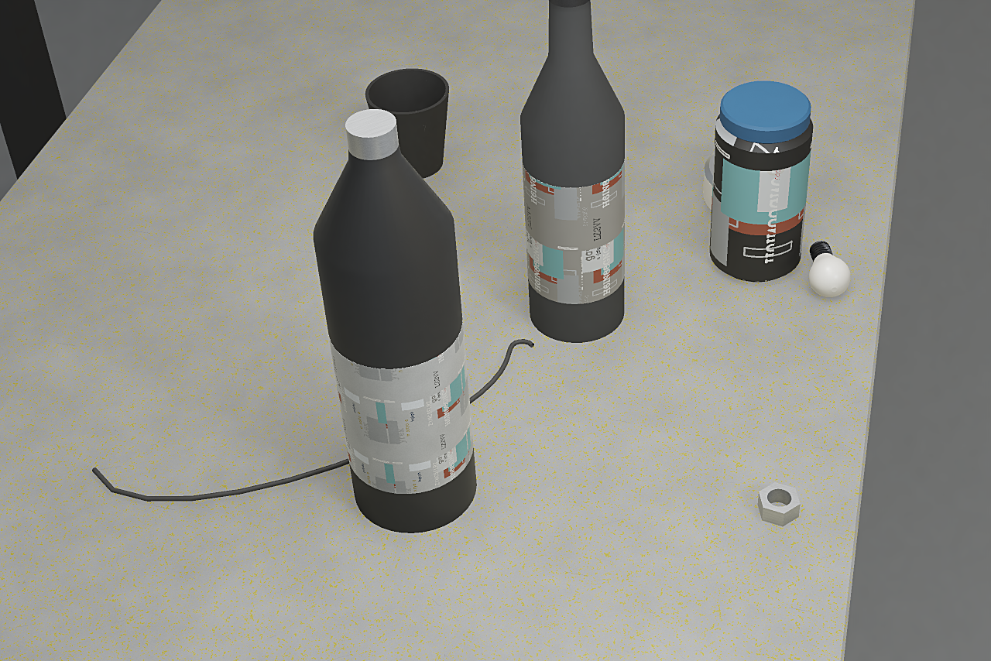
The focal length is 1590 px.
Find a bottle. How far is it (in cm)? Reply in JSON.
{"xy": [396, 334], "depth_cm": 98.3}
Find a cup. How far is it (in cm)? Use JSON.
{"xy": [416, 125], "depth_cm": 137.3}
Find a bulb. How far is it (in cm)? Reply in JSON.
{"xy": [828, 271], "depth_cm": 124.9}
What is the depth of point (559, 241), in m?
1.180
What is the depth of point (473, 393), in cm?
120.7
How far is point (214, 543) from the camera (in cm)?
110.5
